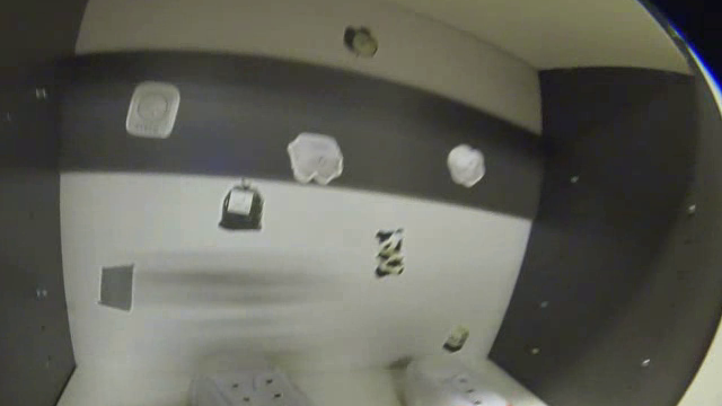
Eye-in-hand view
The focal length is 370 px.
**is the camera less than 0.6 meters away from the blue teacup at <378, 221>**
I can't answer that: there isn't a blue teacup in the photo.

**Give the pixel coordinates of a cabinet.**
<301, 250>

